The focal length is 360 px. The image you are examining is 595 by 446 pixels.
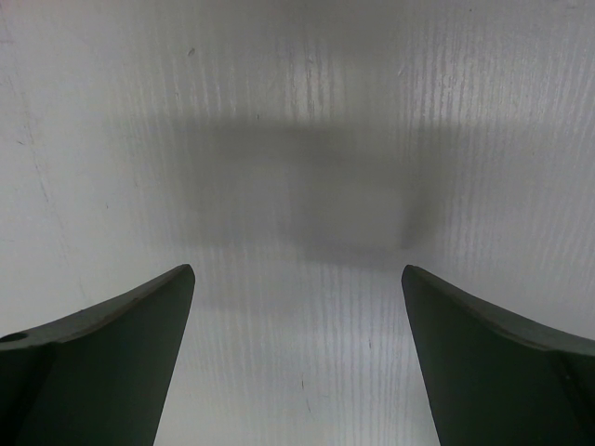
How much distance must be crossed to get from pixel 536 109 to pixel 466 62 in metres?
0.03

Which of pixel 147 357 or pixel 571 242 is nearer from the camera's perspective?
pixel 147 357

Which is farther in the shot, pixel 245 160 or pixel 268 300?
pixel 268 300

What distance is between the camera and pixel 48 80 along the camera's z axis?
0.519ft

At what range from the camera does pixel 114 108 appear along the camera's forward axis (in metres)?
0.16

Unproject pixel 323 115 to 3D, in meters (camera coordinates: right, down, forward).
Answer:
(0.011, -0.044, 0.145)

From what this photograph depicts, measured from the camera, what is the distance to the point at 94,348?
8.1 centimetres

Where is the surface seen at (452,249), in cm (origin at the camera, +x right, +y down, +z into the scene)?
(6.7, 0.9, 15.7)

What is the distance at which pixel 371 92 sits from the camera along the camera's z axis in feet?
0.46

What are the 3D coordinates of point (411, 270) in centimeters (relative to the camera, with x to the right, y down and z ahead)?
(4.5, 1.7, 14.3)

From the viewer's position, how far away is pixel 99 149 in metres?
0.17

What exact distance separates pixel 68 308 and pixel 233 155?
0.454 ft

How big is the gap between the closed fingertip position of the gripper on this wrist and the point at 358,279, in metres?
0.04

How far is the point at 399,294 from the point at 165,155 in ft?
0.40

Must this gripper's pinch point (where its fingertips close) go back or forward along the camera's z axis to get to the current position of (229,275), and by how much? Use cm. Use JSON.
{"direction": "forward", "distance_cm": 3.1}

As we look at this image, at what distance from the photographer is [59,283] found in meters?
0.20

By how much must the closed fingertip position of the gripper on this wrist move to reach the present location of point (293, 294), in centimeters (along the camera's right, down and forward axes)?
(0.0, 1.5, 2.9)

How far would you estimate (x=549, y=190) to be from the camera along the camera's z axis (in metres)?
0.14

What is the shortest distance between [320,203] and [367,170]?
0.02 m

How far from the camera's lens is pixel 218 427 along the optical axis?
0.23m

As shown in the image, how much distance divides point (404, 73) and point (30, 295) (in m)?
0.23

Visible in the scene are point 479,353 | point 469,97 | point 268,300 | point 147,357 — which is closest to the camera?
point 479,353

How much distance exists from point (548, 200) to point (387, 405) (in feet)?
0.43

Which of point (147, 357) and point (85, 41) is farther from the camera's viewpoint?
point (85, 41)

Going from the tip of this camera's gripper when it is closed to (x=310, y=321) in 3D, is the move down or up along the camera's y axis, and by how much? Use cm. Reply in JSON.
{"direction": "down", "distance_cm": 3.0}

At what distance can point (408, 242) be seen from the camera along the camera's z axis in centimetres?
15.9

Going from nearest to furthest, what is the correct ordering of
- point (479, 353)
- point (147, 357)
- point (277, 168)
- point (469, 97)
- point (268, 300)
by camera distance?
point (479, 353) → point (147, 357) → point (469, 97) → point (277, 168) → point (268, 300)
